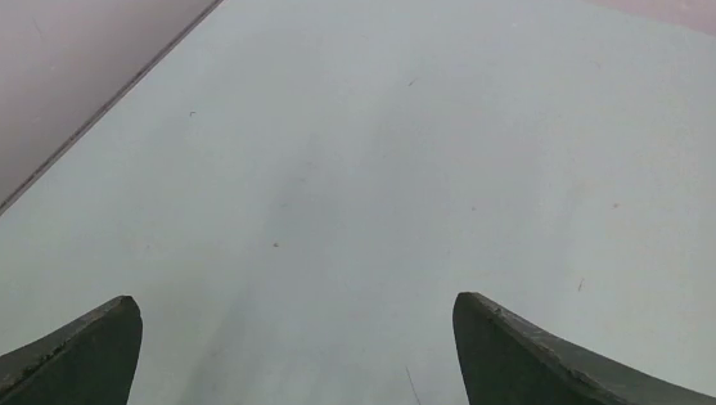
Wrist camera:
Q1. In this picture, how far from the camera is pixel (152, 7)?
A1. 42.0 centimeters

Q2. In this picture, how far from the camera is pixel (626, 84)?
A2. 42.0 centimeters

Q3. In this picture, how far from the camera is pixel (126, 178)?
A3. 31.0 centimeters

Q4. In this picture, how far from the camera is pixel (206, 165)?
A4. 32.4 centimeters

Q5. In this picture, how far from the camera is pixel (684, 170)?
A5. 36.7 centimeters

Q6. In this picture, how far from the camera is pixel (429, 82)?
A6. 39.6 centimeters

